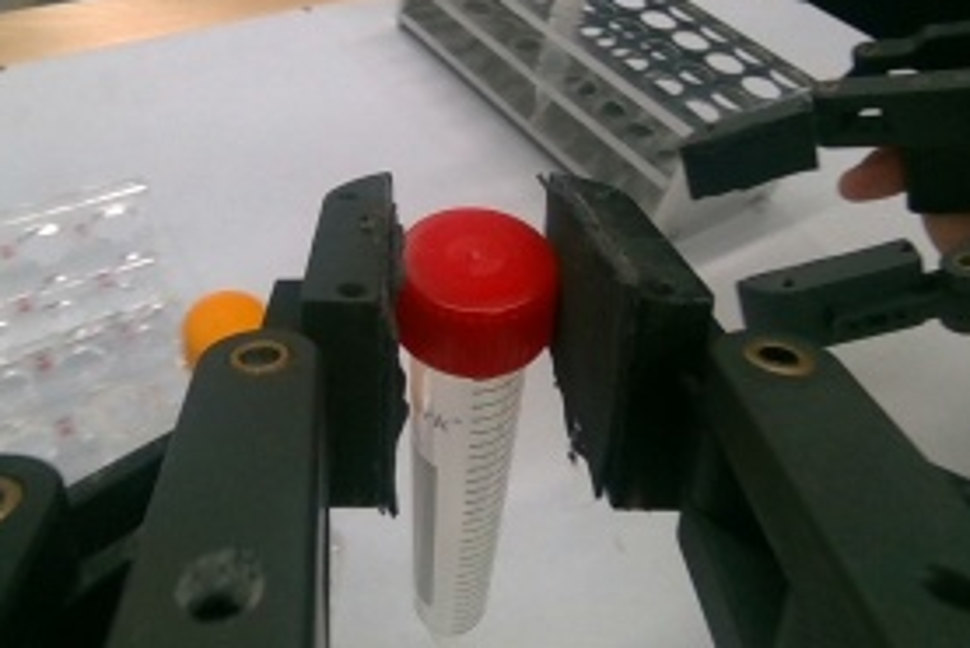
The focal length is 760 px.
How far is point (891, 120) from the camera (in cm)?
21.8
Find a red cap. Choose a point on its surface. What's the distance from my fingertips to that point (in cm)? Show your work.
Where the fingertips would meet: pixel (460, 241), depth ~ 11.2 cm
Red cap: pixel (477, 299), depth ~ 9.1 cm
Ahead = object depth - fingertip depth = 9.1 - 11.2 = -2.1 cm
Right of the fingertips ~ 0.0 cm
Down from the fingertips ~ 0.7 cm
Distance = sqrt(ahead**2 + right**2 + down**2) = sqrt((-2.1)**2 + 0.0**2 + 0.7**2) = 2.2 cm
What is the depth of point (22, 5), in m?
1.62
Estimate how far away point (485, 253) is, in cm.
9.5
